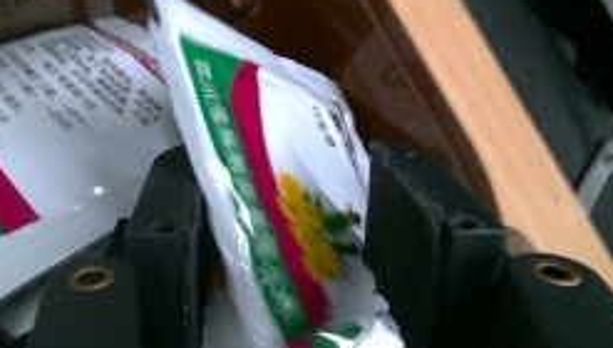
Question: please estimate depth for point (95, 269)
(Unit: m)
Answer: 0.065 m

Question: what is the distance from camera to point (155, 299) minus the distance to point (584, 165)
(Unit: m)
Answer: -1.763 m

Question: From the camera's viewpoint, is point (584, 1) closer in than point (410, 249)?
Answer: no

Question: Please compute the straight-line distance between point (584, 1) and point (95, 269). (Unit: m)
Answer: 2.126 m

